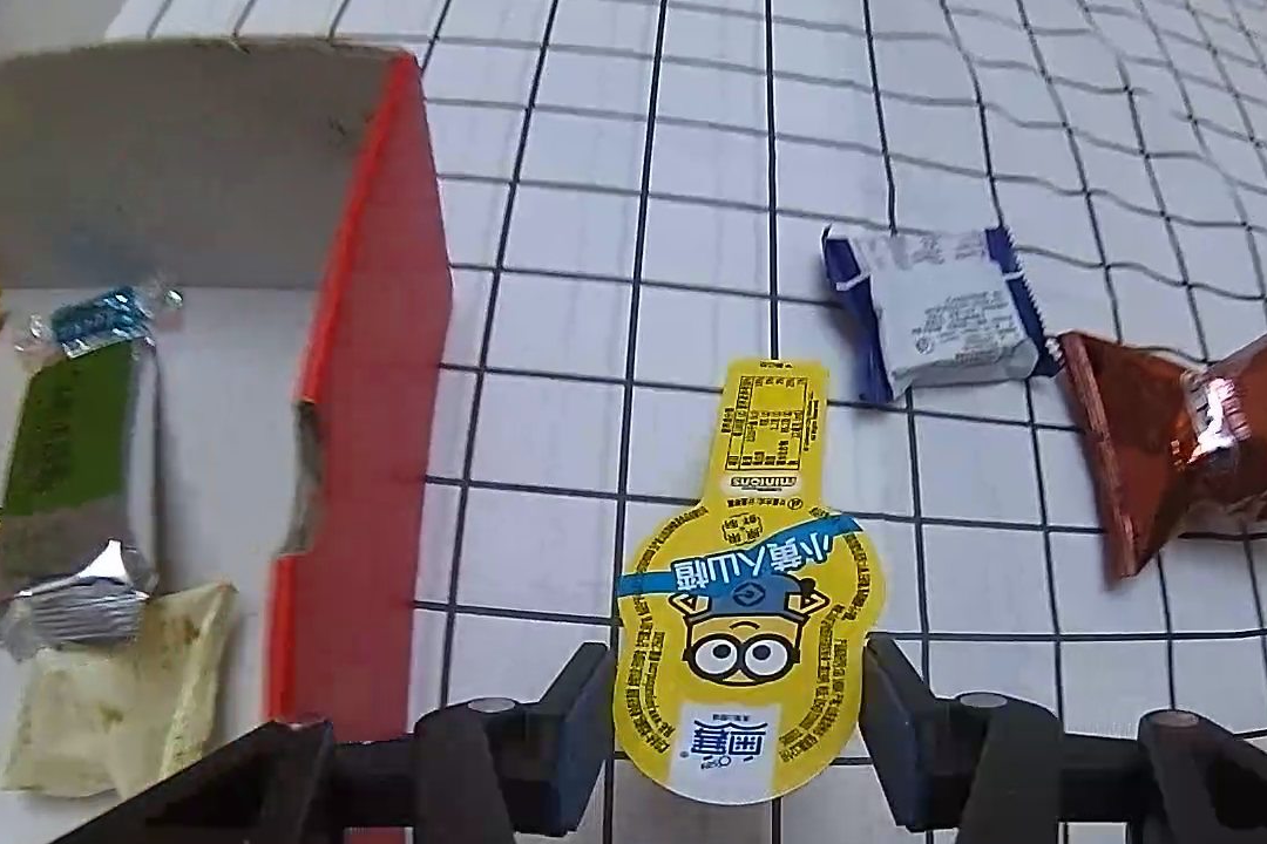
Since the yellow minion snack pouch won't move, the blue-and-white packet @ (940,311) must go to the left in the image to meet it.
to get centred horizontally in the frame, the red box @ (371,399) needs to go right.
With the brown foil packet @ (1192,434) as the reference, the green bar lies to the left in the picture.
Vertical direction in the photo, the blue-and-white packet @ (940,311) to the yellow minion snack pouch: down.
the red box @ (371,399) is the destination; in depth from the camera, the blue-and-white packet @ (940,311) goes closer
The green bar is the target; the vertical direction the yellow minion snack pouch needs to travel in the image is up.
